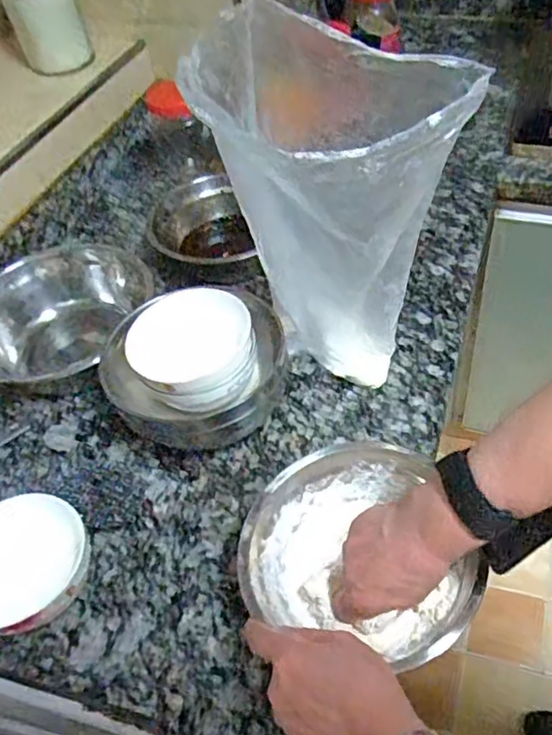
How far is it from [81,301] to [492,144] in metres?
0.689

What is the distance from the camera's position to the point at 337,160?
0.404 meters

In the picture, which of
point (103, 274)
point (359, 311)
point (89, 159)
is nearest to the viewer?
point (359, 311)

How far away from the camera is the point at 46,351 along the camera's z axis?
0.814 m

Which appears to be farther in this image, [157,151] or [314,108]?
[157,151]

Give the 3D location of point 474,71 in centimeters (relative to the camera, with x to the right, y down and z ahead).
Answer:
(15.4, -22.7, 45.2)

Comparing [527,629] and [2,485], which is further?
[527,629]

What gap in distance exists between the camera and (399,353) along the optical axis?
0.695 m

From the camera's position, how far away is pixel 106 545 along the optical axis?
0.587 m

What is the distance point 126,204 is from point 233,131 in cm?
62.1

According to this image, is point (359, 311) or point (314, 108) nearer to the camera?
point (314, 108)

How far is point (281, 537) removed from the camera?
55.2 cm

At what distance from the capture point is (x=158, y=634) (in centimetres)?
52.5

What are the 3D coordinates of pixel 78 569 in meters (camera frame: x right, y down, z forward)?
(-0.167, 0.176, 0.541)

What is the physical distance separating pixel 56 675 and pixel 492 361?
2.902 feet

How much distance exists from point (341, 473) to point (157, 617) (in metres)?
0.205

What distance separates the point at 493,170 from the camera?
0.927 m

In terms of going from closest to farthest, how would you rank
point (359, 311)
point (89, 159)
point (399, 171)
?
point (399, 171), point (359, 311), point (89, 159)

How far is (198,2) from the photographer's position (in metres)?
1.011

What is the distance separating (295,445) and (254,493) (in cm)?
6.9

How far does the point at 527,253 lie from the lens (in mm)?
983

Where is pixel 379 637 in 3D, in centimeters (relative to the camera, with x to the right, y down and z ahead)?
(8.5, 22.0, 46.9)

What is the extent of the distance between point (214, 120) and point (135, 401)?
26.4 centimetres
